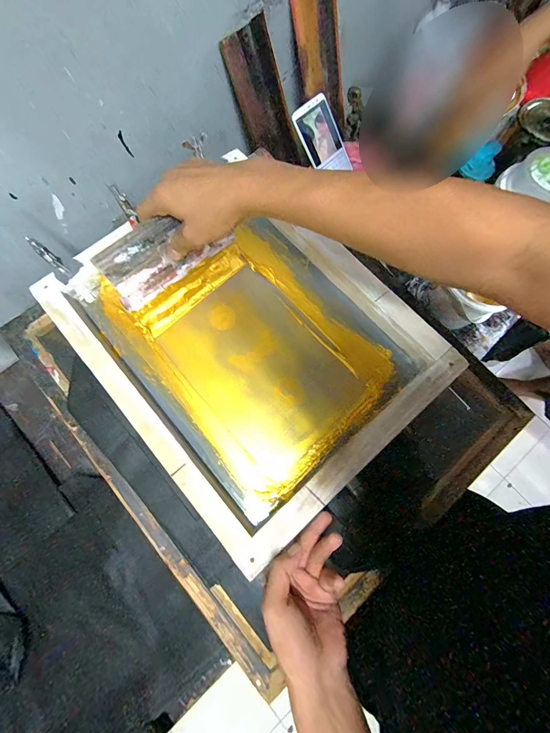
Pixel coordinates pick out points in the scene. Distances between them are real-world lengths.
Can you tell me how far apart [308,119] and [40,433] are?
0.73 meters

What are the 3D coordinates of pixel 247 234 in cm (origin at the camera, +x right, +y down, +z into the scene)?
(-4.2, -20.3, 50.0)

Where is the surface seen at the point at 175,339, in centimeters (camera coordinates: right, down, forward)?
(-13.9, -3.7, 45.3)

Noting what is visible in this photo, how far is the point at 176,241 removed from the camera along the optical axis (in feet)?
1.22

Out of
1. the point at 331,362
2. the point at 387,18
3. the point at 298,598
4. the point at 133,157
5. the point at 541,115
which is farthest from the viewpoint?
the point at 387,18

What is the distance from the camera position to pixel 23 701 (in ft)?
1.59

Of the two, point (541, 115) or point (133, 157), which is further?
point (541, 115)

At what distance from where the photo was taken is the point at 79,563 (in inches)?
21.00

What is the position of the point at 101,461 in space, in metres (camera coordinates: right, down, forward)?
(-0.229, 0.125, 0.430)

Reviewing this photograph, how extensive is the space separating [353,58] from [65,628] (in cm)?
129.7

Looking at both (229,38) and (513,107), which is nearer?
(229,38)

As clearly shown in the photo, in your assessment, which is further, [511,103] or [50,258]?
[511,103]

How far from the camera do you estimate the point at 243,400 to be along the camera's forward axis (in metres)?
0.43

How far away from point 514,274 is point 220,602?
0.46m

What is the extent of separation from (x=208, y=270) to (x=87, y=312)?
18.5cm

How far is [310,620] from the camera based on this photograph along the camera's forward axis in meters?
0.33

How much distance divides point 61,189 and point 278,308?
0.38 meters

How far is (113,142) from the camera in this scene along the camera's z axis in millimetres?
498

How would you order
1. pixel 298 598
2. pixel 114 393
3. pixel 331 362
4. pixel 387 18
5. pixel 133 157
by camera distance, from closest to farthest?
pixel 298 598, pixel 114 393, pixel 331 362, pixel 133 157, pixel 387 18

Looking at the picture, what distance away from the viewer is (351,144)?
23.99 inches

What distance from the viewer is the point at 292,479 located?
1.308ft

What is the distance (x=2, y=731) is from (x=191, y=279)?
72.2 centimetres

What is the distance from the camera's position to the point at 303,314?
0.46m
